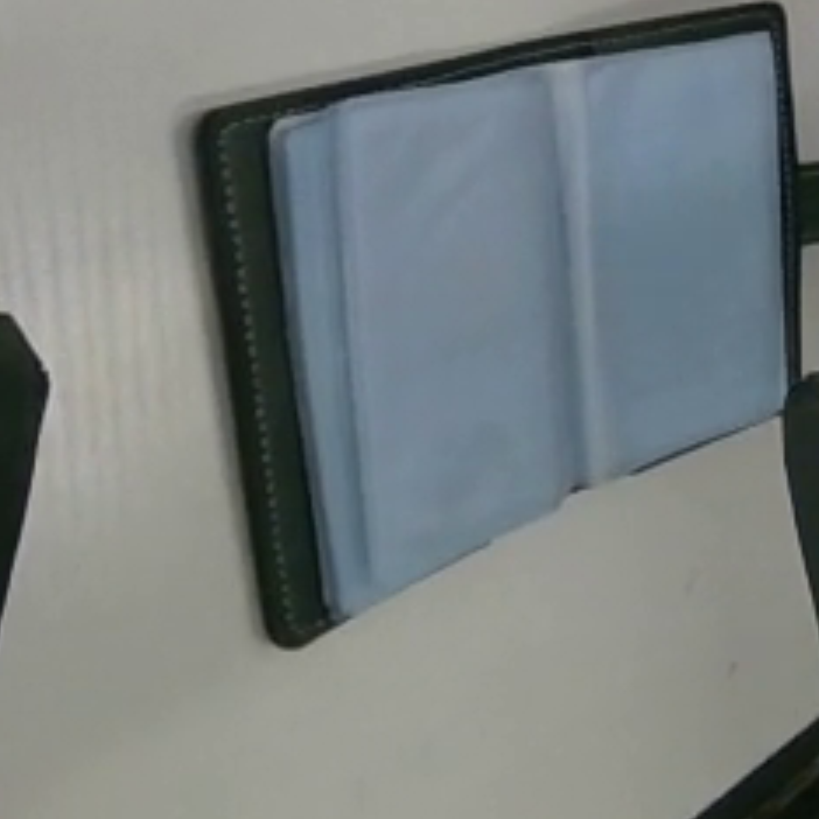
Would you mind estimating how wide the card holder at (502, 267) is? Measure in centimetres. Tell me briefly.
roughly 10.0 centimeters
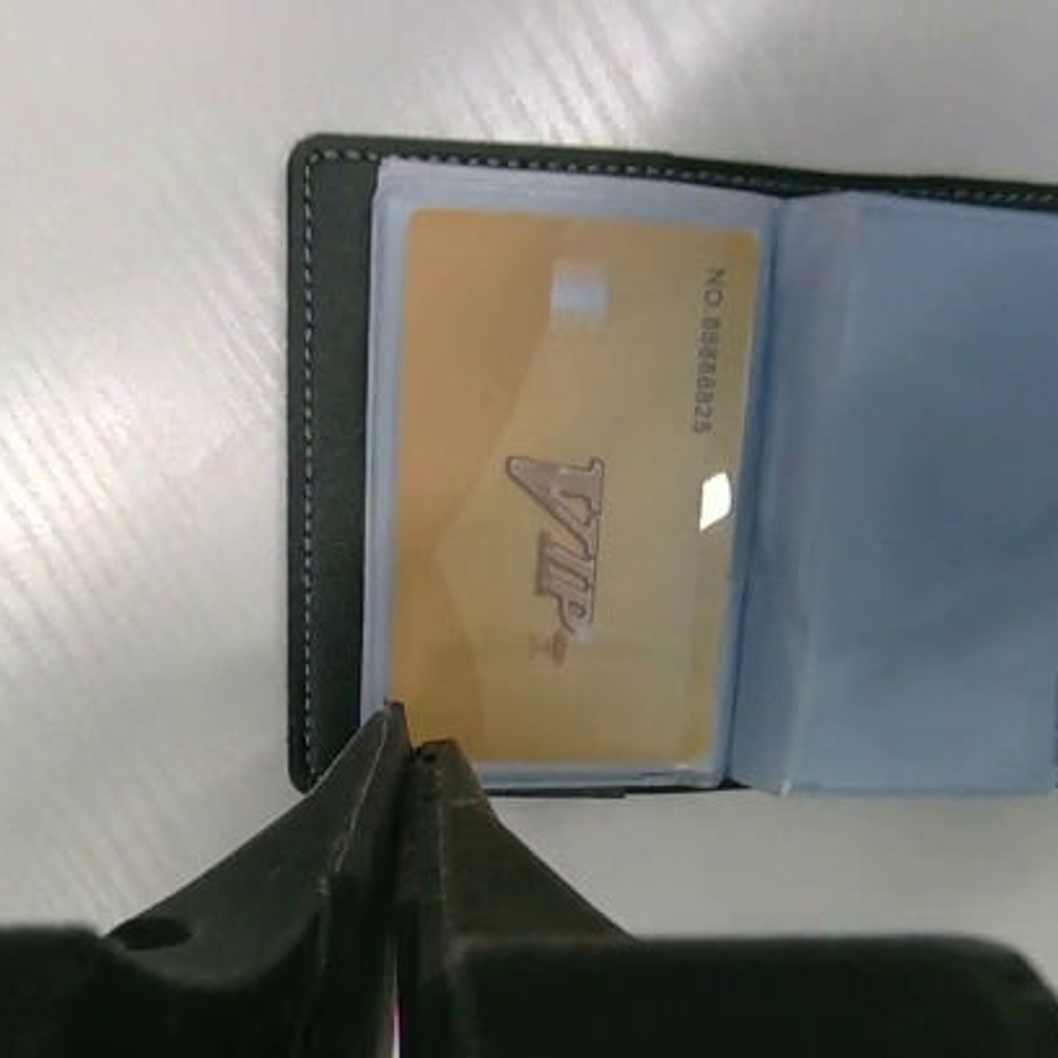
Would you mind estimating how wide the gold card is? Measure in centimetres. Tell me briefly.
roughly 5.3 centimeters
